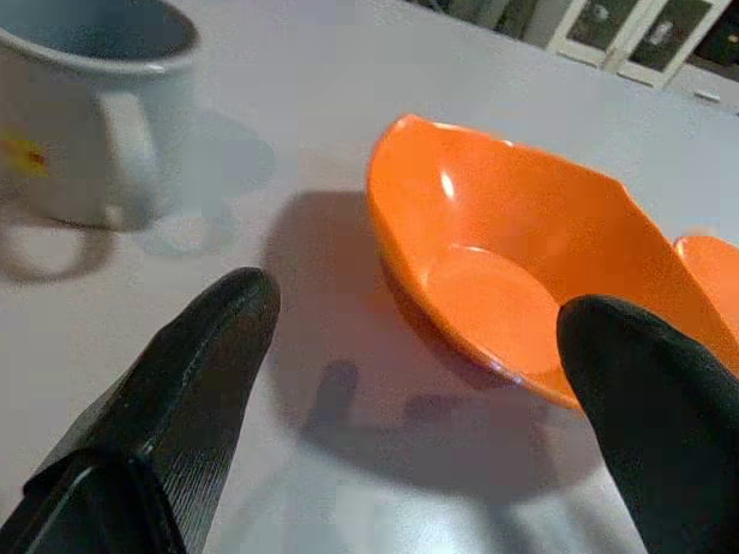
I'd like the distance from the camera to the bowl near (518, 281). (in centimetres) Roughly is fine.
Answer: 28 centimetres, roughly.
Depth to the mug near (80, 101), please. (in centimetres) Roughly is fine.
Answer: Close to 17 centimetres.
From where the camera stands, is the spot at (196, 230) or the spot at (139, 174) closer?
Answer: The spot at (139, 174) is nearer.
